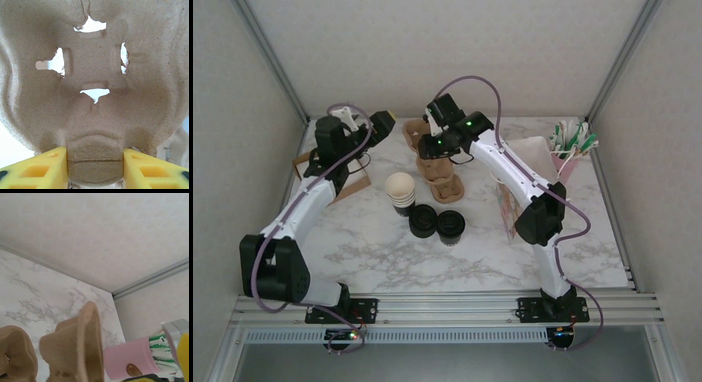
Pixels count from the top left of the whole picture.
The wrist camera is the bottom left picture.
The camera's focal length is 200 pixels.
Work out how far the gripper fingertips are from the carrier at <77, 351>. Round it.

approx 5 centimetres

